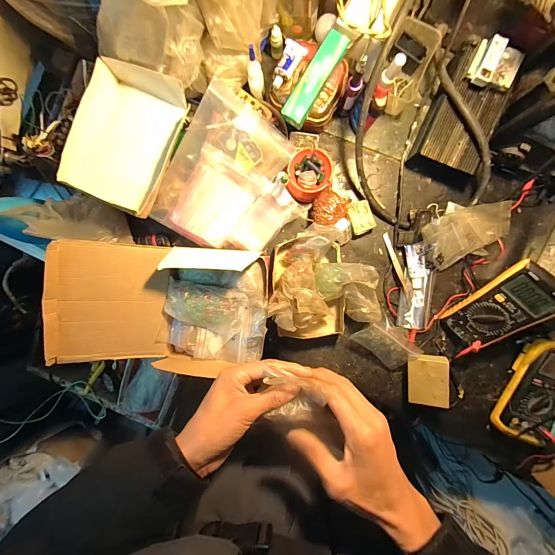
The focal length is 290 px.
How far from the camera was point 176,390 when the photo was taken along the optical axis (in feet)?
2.324

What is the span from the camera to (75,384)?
739mm

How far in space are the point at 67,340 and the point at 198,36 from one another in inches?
19.02

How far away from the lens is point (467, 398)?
1.825ft

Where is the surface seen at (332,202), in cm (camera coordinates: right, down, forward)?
(9.3, -12.7, 48.7)

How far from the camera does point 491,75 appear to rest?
17.02 inches

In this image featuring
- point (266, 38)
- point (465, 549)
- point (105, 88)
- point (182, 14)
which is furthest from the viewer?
point (266, 38)

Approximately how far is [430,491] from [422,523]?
0.838m

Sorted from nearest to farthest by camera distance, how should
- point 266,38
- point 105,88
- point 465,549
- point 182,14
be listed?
point 465,549
point 182,14
point 105,88
point 266,38

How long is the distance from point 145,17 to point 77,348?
0.451 m

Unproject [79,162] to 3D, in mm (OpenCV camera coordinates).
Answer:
(-293, -170, 423)

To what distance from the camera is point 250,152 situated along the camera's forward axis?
0.496 m

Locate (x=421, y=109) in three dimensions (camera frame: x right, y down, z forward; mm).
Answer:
(258, -301, 512)

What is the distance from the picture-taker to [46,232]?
0.422m

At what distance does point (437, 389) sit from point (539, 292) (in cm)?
21.9

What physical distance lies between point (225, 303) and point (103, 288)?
0.188m

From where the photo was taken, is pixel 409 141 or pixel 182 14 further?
pixel 409 141

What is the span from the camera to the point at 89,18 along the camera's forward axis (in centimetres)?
44.4

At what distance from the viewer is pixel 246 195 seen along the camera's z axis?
1.639 feet

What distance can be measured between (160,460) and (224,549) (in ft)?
0.344

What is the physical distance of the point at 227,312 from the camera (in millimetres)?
461

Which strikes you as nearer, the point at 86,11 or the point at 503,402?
the point at 86,11

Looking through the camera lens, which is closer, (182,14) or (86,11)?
(182,14)
